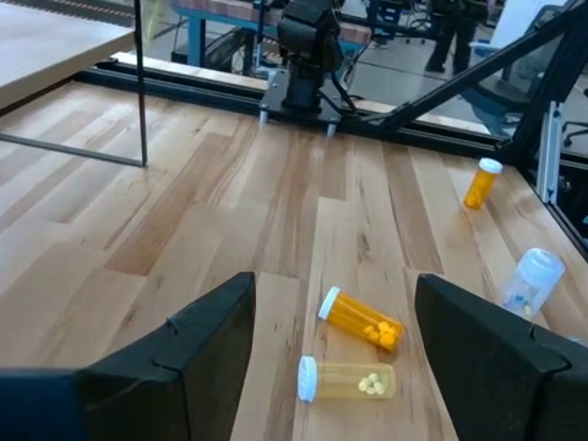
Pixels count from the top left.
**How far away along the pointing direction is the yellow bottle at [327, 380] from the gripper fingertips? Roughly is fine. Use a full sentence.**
In the gripper's forward direction, the gap from the tips to the yellow bottle at [327, 380] measures 11 cm.

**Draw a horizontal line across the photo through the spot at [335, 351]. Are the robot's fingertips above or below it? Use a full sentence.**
In the photo, the robot's fingertips are above the spot at [335, 351].

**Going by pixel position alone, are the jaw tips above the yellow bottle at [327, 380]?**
Yes.

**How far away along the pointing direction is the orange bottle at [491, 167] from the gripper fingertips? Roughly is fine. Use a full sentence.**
In the gripper's forward direction, the gap from the tips to the orange bottle at [491, 167] measures 37 cm.

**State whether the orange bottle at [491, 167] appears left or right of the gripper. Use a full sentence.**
The side of the gripper that the orange bottle at [491, 167] is on is the right.

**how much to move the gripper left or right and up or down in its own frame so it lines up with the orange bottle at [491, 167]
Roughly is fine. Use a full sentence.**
In the tool frame, pointing the fingers straight at the orange bottle at [491, 167] calls for a shift of 21 cm right and 4 cm down.

